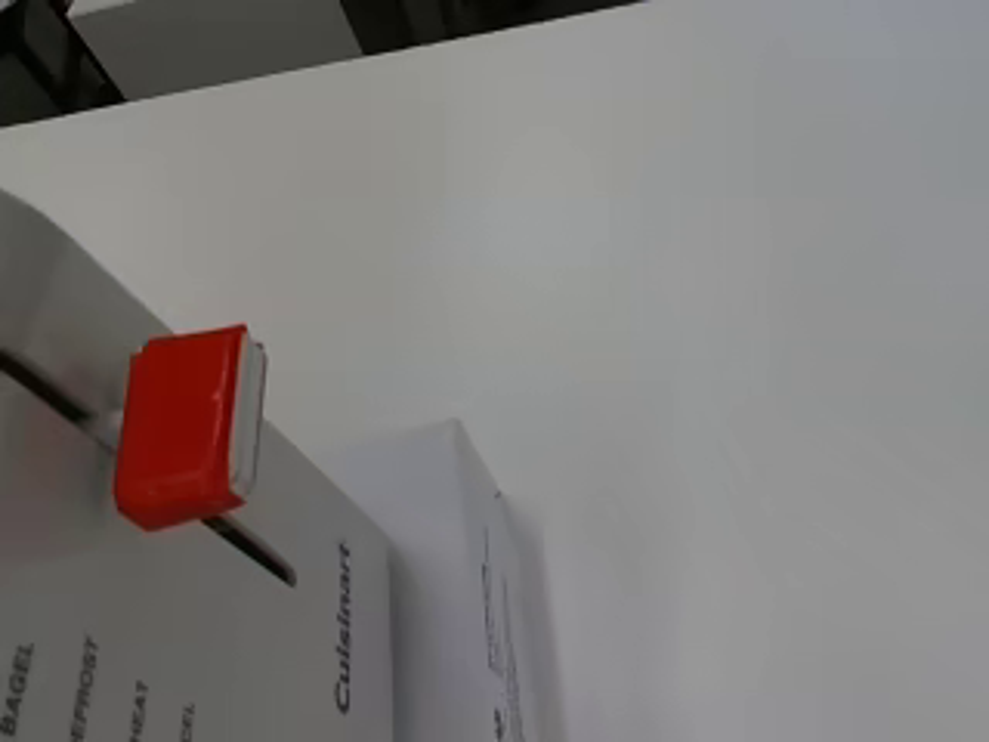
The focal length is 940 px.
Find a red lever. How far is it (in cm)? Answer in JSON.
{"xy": [190, 422], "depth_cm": 15.4}
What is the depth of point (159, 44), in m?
1.363
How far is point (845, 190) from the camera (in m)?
0.400
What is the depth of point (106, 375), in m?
0.165
